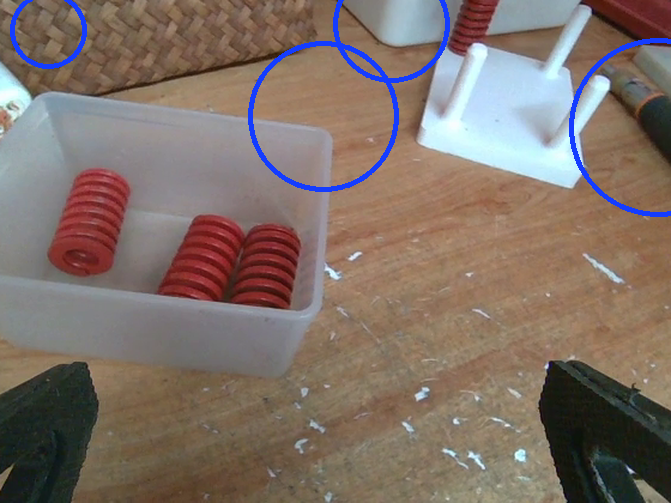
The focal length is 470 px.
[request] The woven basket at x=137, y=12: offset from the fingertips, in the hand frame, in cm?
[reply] 12.1 cm left / 6.4 cm up / 26.5 cm forward
